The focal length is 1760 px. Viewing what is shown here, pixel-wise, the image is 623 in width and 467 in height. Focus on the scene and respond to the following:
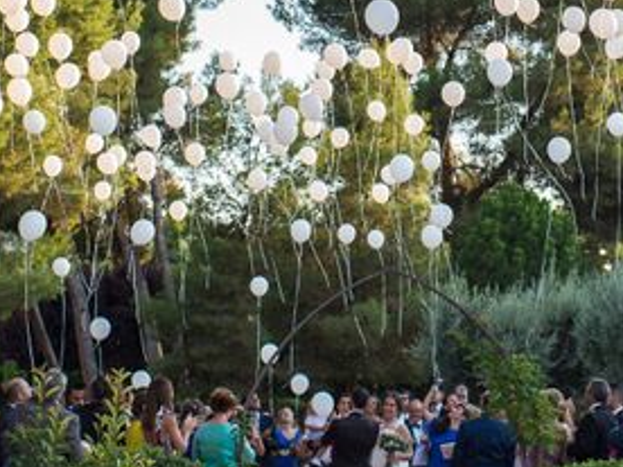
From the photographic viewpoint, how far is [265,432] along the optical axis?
73.9 ft

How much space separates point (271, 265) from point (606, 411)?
20593mm

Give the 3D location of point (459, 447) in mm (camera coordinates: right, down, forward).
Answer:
(1382, 2000, 16478)

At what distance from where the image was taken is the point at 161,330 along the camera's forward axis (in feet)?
126

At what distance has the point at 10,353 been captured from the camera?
46.6m

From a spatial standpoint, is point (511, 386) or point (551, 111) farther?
point (551, 111)

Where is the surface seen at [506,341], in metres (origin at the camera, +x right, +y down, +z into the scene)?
(3.50, 1.94, 31.46)

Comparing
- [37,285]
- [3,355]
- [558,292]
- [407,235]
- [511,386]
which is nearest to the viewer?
[511,386]

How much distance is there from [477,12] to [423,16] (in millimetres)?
1361

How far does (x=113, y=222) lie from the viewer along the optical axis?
38.3m

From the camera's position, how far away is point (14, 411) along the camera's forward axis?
12367mm

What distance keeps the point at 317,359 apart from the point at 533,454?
19979 mm

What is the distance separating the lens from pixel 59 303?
47419mm

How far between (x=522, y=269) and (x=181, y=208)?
9.81m

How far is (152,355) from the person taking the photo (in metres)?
39.1

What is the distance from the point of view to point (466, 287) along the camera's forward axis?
1406 inches

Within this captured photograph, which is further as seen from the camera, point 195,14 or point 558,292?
point 195,14

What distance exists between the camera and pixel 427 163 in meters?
28.7

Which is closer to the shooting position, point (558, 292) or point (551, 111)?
point (558, 292)

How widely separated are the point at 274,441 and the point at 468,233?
16.9 meters

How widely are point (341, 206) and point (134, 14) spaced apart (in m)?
6.25

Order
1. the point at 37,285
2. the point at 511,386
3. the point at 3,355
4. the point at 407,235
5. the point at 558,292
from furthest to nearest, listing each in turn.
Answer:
the point at 3,355
the point at 407,235
the point at 558,292
the point at 37,285
the point at 511,386

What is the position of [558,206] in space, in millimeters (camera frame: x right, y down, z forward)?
(5606, -605, 39660)
